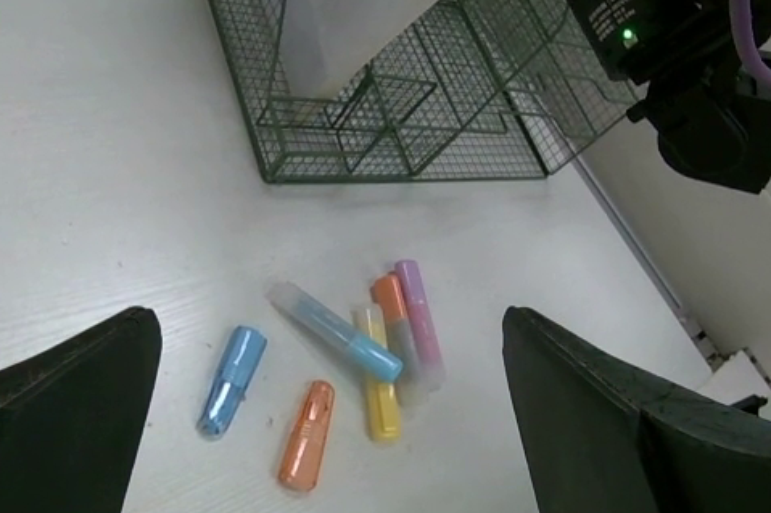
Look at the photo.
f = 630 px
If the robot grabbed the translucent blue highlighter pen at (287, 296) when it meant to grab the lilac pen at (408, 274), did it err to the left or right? left
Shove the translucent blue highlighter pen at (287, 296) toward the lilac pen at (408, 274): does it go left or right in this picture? right
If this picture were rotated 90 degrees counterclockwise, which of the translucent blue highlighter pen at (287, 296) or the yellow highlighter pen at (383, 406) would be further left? the translucent blue highlighter pen
